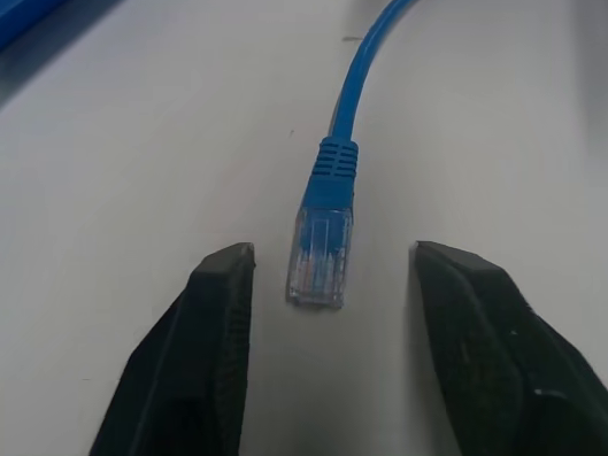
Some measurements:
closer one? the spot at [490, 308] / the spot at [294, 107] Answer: the spot at [490, 308]
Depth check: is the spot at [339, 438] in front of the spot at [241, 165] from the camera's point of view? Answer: yes
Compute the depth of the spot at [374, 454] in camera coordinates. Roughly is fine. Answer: ~0.08 m
